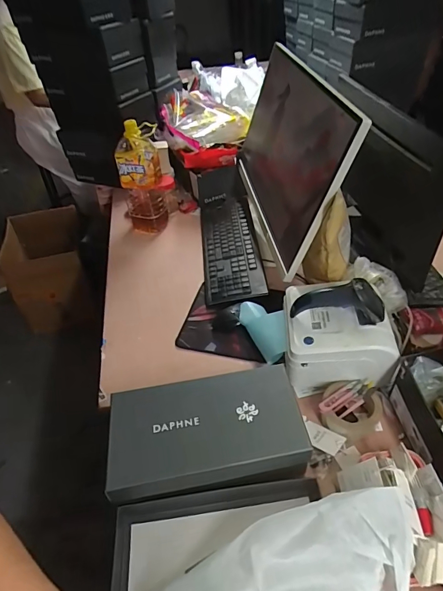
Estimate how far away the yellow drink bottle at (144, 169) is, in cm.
97.4
